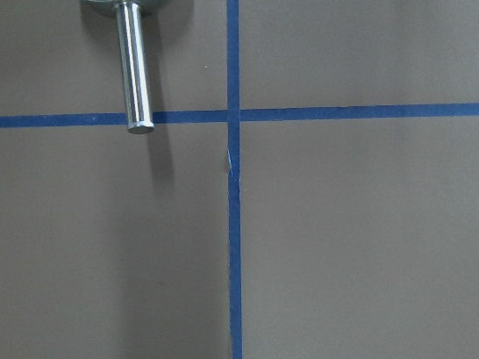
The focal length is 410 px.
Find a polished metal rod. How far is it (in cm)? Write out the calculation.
Pixel: (129, 11)
Edge pixels: (127, 1), (141, 134)
Size in the image = √((141 - 127)² + (134 - 1)²) = 134 px
Actual size ≈ 9.8 cm
Depth = focal length · actual size / size in the image = 410 · 9.8 / 134 = 30.0 cm
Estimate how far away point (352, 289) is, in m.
0.329
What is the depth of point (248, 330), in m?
0.334
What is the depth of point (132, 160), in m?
0.340
